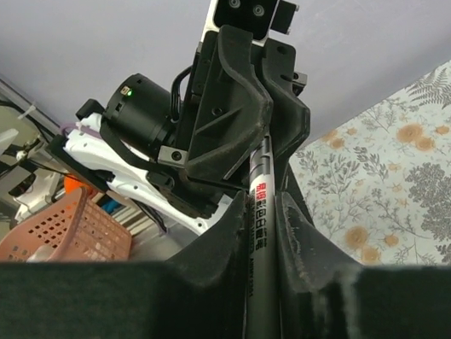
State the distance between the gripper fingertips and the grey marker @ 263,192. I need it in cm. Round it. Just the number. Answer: 2
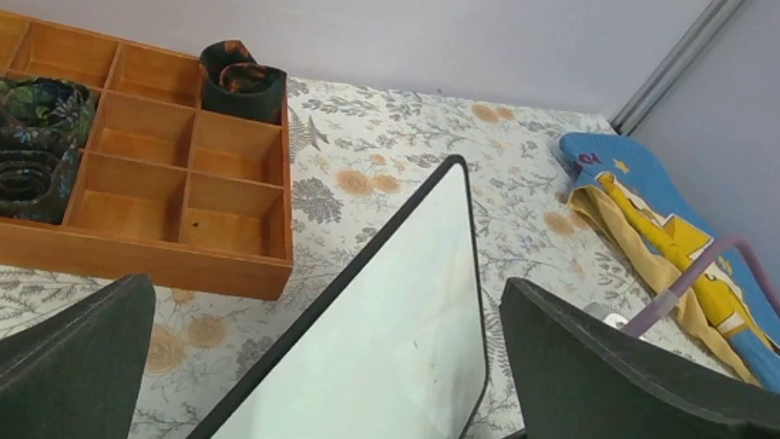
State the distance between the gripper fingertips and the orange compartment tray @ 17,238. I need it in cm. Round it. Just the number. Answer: 36
